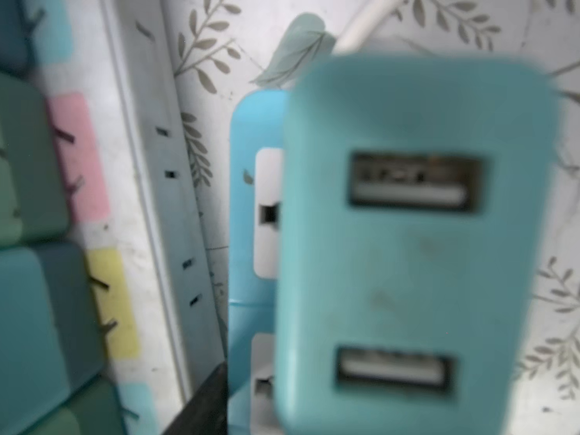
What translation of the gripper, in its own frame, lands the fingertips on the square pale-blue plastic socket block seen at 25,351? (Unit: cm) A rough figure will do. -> left 7cm, then up 3cm, then back 2cm
